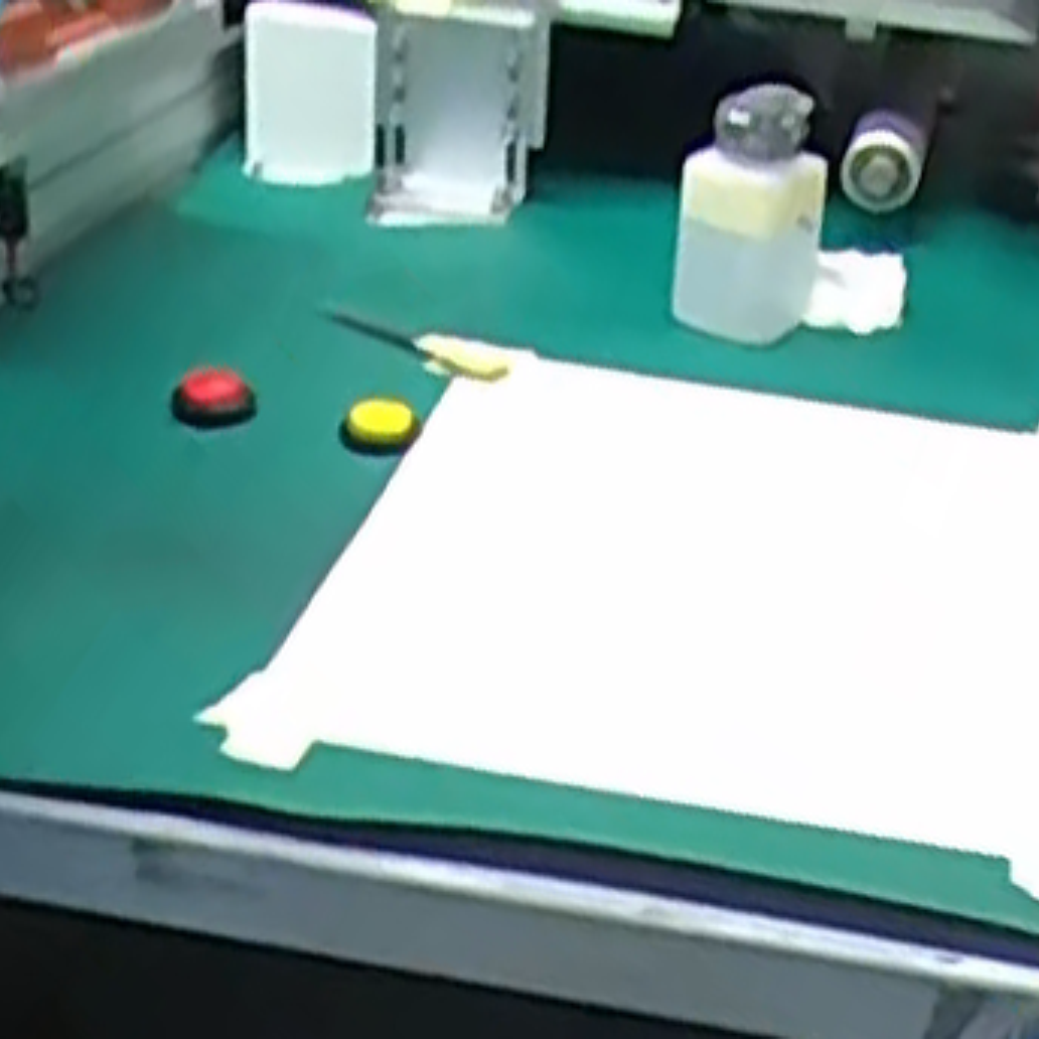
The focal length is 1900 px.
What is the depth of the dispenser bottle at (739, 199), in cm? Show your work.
Edge pixels: (762, 83), (739, 344)
Actual size ≈ 13.4 cm
Size in pixels = √((762 - 739)² + (344 - 83)²) = 262 px
Distance from the camera = focal length · actual size / size in pixels = 1900 · 13.4 / 262 = 97.2 cm
